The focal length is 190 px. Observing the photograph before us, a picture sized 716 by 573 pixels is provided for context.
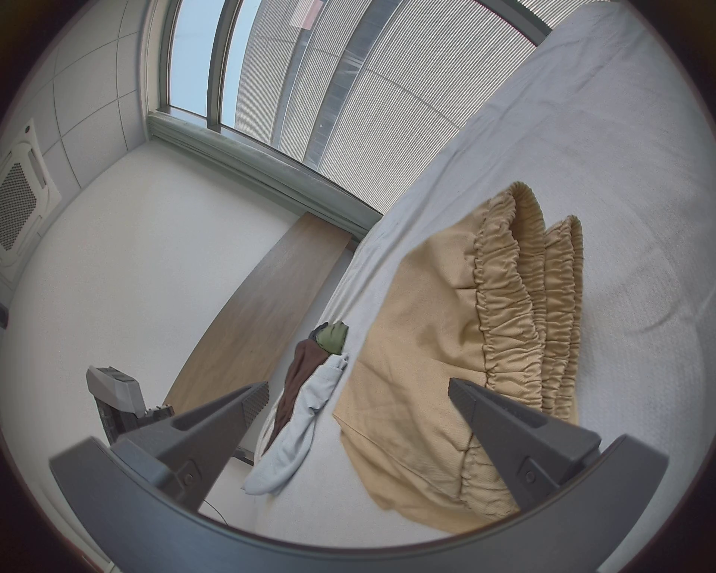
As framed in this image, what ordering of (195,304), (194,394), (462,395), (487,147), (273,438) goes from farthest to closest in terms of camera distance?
(195,304)
(194,394)
(273,438)
(487,147)
(462,395)

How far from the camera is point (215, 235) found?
1.043 meters

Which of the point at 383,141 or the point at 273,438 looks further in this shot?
the point at 383,141

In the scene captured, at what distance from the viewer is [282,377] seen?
0.848m

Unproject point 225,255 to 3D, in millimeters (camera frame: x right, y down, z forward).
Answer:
(-796, -193, 1025)

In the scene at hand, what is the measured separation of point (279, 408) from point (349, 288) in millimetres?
467

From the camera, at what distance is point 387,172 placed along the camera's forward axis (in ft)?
3.378

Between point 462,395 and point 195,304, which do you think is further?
point 195,304

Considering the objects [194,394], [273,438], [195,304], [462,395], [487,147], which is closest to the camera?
[462,395]

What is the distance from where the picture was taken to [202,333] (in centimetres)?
80.3

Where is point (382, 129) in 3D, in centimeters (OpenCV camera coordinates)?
(13.6, -83.6, 84.8)

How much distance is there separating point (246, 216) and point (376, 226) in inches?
35.43

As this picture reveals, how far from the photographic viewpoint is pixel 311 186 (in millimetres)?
1145

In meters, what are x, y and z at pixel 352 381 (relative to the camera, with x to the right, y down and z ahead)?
(-0.005, 0.111, 0.215)

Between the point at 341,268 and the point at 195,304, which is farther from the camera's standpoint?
the point at 341,268

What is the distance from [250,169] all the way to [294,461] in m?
1.580

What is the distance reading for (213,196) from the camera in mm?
1149

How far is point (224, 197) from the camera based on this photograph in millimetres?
1179

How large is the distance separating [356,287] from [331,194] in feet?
2.576

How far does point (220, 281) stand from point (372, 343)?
1.086 m

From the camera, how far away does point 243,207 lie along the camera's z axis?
1212 mm

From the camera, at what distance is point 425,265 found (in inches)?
8.06

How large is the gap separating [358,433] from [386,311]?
0.145 metres
